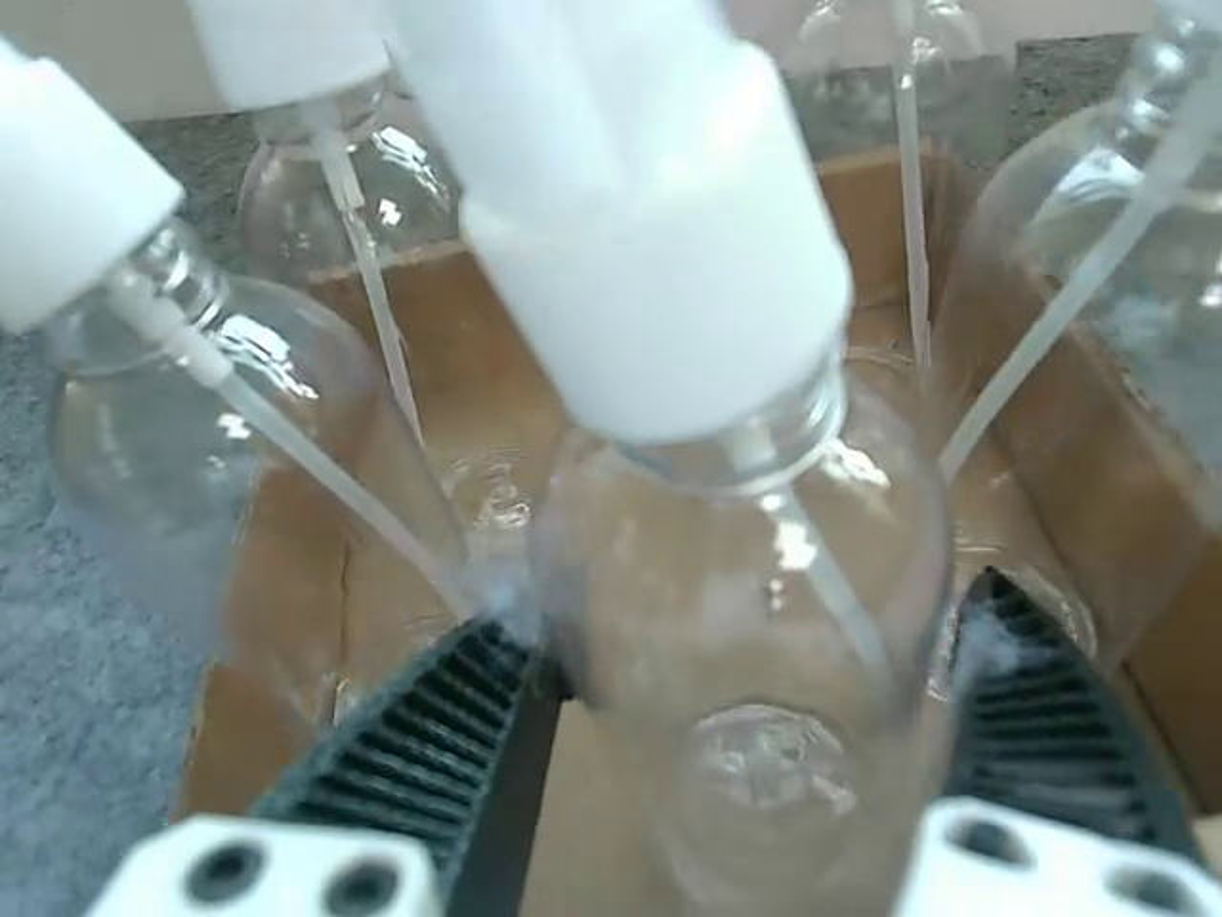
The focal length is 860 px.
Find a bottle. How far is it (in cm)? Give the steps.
Pixel: (210, 524)
Edges: (53, 469), (285, 289)
Size in pixels = √((285 − 53)² + (469 − 289)²) = 294 px
Actual size ≈ 3.5 cm
Depth = focal length × actual size ÷ size in pixels = 860 × 3.5 ÷ 294 = 10.2 cm
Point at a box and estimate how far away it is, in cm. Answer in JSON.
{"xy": [592, 868], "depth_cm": 14.6}
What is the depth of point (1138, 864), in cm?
6.7
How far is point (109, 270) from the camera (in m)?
0.088
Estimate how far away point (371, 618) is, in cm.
18.4
